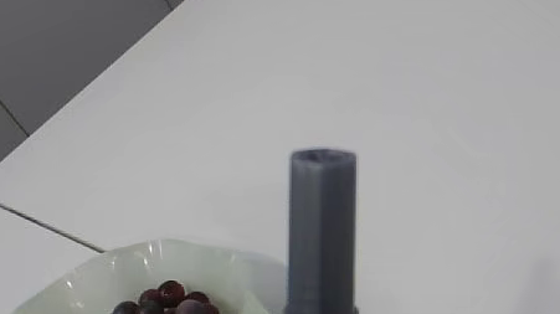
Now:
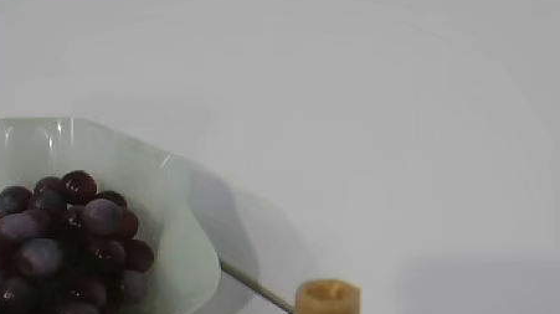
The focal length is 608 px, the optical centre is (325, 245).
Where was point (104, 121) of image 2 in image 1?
[186, 234]
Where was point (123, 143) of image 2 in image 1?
[199, 252]
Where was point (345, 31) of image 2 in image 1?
[371, 118]
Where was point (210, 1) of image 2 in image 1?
[257, 118]
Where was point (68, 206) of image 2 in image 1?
[165, 310]
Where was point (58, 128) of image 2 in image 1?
[150, 249]
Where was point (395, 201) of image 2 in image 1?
[431, 256]
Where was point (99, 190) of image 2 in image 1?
[187, 292]
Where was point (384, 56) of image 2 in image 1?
[406, 132]
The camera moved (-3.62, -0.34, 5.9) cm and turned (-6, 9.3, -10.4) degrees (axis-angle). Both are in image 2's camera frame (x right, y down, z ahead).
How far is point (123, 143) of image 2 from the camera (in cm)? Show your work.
In image 1: (199, 252)
Lens distortion: small
With the camera's turn undone = (199, 252) rotated by (6, -9.3, 10.4) degrees = (98, 154)
Disparity in x = 98 − 123 = -25 px
Pixels from centre = 98 − 325 = -227 px
Depth = (focal length × move right − pixels from centre × move ahead) ÷ disparity = (608 × (-3.62) − (-227) × 5.9) ÷ (-25) = (-2200.96 − (-1339.3)) ÷ (-25) = -861.66 ÷ (-25) = 34.5 cm
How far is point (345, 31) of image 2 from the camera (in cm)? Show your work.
In image 1: (371, 118)
Lens distortion: small
With the camera's turn undone = (371, 118) rotated by (6, -9.3, 10.4) degrees = (301, 52)
Disparity in x = 301 − 345 = -44 px
Pixels from centre = 301 − 325 = -24 px
Depth = (focal length × move right − pixels from centre × move ahead) ÷ disparity = (608 × (-3.62) − (-24) × 5.9) ÷ (-44) = (-2200.96 − (-141.6)) ÷ (-44) = -2059.36 ÷ (-44) = 46.8 cm
